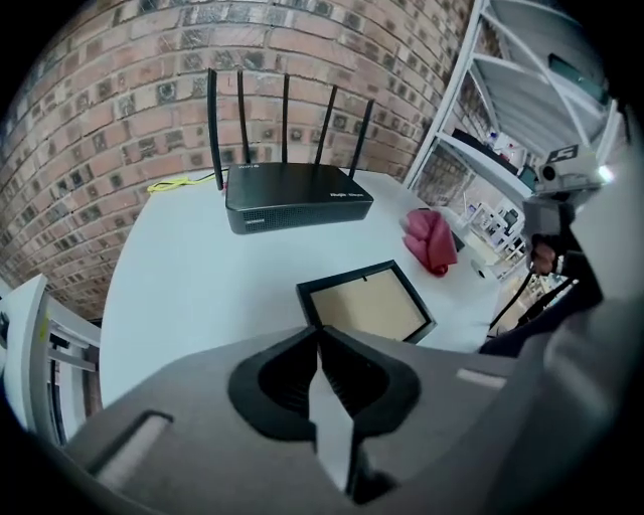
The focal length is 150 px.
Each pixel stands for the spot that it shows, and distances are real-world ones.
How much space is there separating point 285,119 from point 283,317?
0.359 meters

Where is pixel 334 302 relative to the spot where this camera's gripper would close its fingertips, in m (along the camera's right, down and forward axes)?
(0.008, 0.000, 0.054)

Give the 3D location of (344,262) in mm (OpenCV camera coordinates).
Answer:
(35, 11, 216)

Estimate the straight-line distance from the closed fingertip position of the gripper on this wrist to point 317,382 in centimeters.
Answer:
6.4

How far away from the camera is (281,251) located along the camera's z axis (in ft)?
0.667

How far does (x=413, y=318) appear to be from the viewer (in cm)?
16.8

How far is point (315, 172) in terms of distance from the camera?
0.298m

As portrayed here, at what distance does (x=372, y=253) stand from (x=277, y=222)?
15.8 cm

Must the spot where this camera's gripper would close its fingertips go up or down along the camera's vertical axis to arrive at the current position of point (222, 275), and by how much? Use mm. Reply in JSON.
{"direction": "up", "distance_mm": 28}

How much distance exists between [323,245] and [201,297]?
0.172m

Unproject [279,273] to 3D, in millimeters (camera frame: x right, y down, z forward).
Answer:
(-50, 23, 181)

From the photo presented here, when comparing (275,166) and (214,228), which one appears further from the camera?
(275,166)

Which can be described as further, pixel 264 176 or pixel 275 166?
pixel 275 166

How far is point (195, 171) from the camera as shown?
12.17 inches

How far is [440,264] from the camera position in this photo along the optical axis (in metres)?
0.229

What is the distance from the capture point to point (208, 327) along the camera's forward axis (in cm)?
12.2

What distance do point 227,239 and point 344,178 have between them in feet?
0.855

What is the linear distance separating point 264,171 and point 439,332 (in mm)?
395

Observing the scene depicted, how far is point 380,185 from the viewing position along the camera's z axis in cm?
47.5

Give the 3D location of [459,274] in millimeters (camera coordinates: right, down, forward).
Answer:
(306, 44, 264)

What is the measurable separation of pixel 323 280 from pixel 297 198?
4.94 inches

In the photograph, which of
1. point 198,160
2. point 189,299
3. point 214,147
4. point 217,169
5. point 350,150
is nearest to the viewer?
point 189,299

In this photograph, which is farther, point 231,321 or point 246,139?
point 246,139

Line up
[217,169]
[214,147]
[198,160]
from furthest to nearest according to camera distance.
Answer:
1. [198,160]
2. [217,169]
3. [214,147]

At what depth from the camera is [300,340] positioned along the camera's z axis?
0.084m

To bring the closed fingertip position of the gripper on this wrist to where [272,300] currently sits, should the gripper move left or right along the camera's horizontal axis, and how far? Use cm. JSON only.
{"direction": "left", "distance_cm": 6.0}

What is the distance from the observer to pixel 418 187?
0.781 meters
